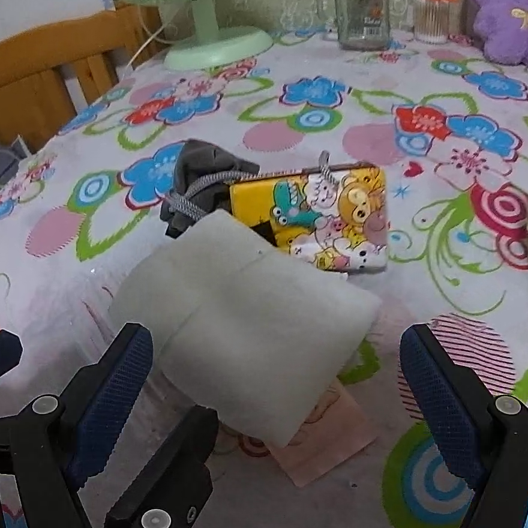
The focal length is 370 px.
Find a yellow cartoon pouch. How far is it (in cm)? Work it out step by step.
Position in the image: (326, 216)
Opposite edges: (231, 212), (386, 212)
Span in the image = 386 - 231 = 155 px
True span ≈ 7.4 cm
Distance = focal length * true span / span in the image = 370 * 7.4 / 155 = 17.7 cm
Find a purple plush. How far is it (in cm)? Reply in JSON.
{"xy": [513, 21], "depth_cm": 36.4}
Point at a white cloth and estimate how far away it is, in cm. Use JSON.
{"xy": [253, 332], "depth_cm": 12.6}
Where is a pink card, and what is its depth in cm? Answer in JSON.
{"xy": [336, 429], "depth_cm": 13.4}
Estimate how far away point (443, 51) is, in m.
0.442
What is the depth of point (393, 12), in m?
0.523
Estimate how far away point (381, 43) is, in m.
0.445
